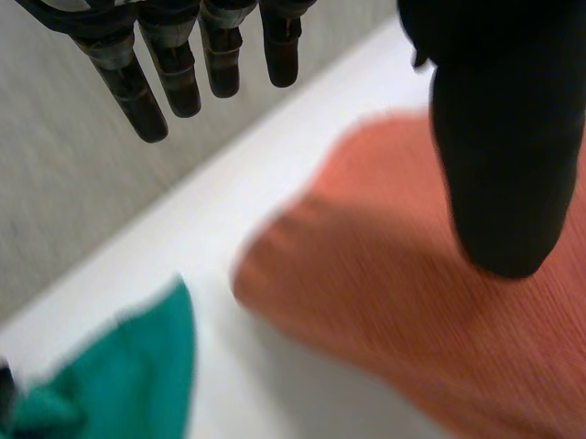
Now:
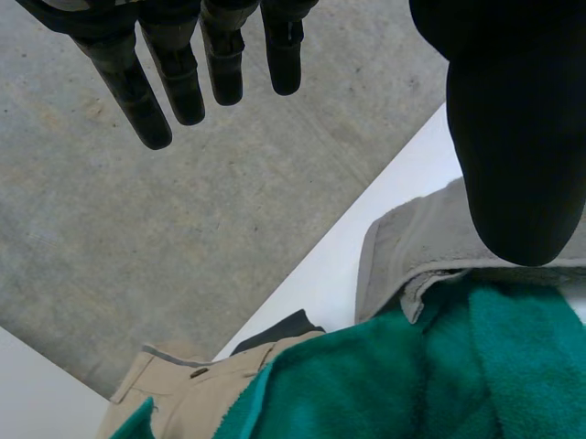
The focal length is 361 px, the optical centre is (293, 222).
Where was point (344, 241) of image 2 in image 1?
[116, 258]
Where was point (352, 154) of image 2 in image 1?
[155, 154]
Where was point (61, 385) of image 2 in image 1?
out of view
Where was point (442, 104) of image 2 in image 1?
[269, 116]
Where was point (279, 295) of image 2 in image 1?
[34, 310]
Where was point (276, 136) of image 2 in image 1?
[54, 120]
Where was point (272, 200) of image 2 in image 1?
[41, 196]
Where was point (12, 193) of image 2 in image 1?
out of view
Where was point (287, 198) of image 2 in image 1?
[62, 195]
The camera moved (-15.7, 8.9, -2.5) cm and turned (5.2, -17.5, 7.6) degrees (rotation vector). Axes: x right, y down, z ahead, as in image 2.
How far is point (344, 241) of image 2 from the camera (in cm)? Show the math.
In image 1: (116, 258)
Lens distortion: small
Corrected for the turn = (116, 258) rotated by (-5.2, 17.5, -7.6) degrees = (244, 301)
Disparity in x = 244 - 344 = -100 px
Pixels from centre = 244 - 293 = -49 px
Depth = (focal length · move right - pixels from centre · move ahead) / disparity = (361 · (-15.7) - (-49) · (-2.5)) / (-100) = (-5667.7 - 122.5) / (-100) = -5790.2 / (-100) = 57.9 cm
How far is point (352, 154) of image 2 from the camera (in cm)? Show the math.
In image 1: (155, 154)
Lens distortion: small
Corrected for the turn = (155, 154) rotated by (-5.2, 17.5, -7.6) degrees = (267, 201)
Disparity in x = 267 - 352 = -85 px
Pixels from centre = 267 - 293 = -26 px
Depth = (focal length · move right - pixels from centre · move ahead) / disparity = (361 · (-15.7) - (-26) · (-2.5)) / (-85) = (-5667.7 - 65) / (-85) = -5732.7 / (-85) = 67.4 cm
